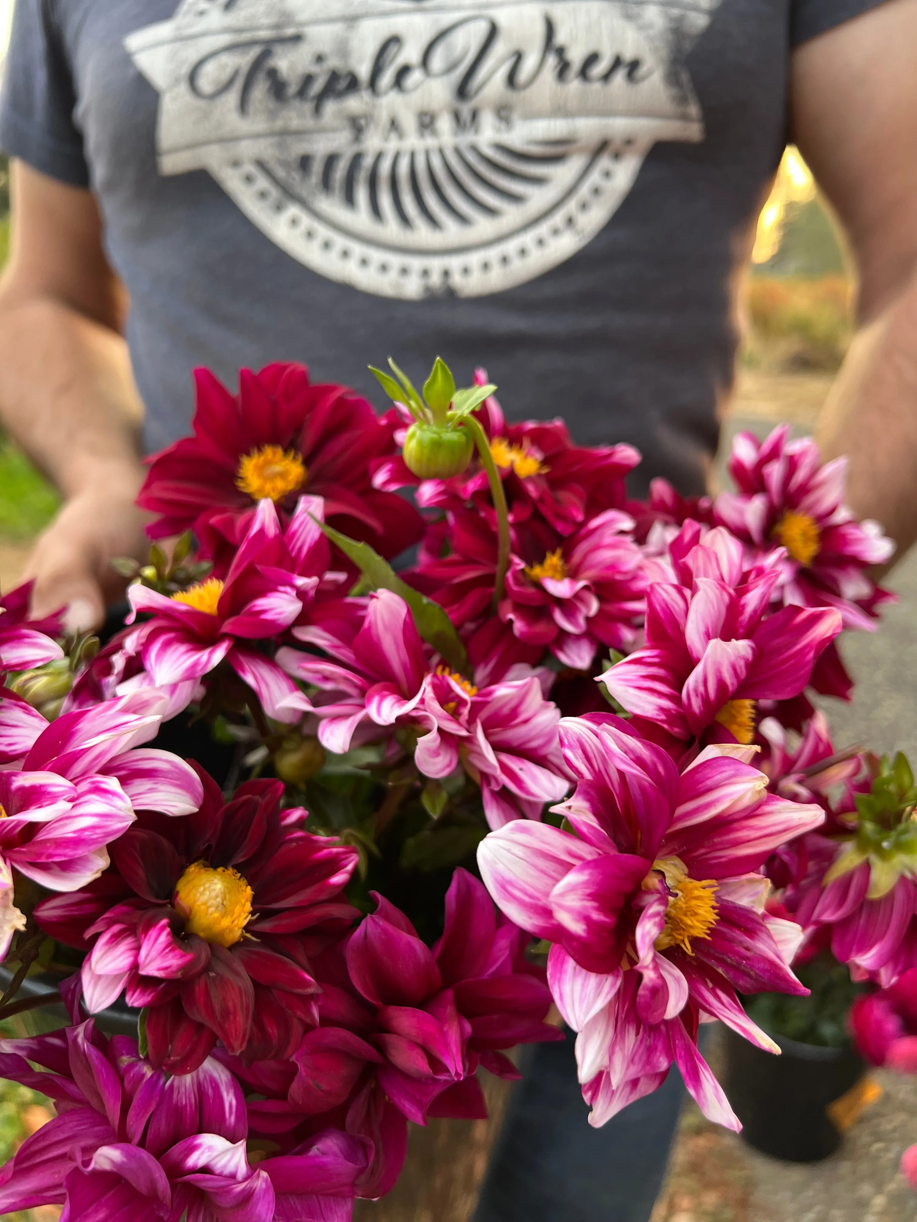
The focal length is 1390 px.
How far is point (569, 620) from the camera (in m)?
0.495
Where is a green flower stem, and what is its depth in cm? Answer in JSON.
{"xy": [497, 504], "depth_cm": 48.5}
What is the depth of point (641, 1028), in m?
0.408
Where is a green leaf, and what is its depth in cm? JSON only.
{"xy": [413, 599], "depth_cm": 49.1}
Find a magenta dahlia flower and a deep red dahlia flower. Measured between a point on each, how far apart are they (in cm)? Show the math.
Magenta dahlia flower: at (651, 904), depth: about 39.6 cm
Deep red dahlia flower: at (209, 924), depth: about 43.2 cm
Offset in the image plane: about 13.3 cm
Depth offset = 43.2 - 39.6 = 3.6 cm
Distance = sqrt(offset in the image plane^2 + depth offset^2) = sqrt(13.3^2 + 3.6^2) = 13.8 cm
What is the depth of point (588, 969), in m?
0.397
